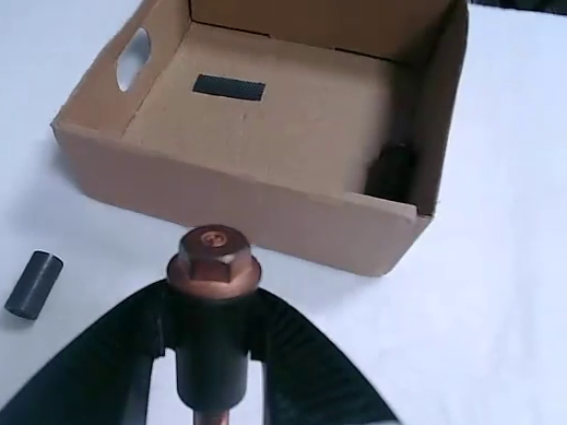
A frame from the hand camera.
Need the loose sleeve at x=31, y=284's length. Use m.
0.036 m.
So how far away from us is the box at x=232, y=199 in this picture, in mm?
252 mm.
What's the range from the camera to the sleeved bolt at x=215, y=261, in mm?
114 mm.
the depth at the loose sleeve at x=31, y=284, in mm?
259 mm.
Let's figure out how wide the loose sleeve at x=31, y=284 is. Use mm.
17 mm.
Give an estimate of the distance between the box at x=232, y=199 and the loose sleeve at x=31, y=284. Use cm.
11.5 cm.
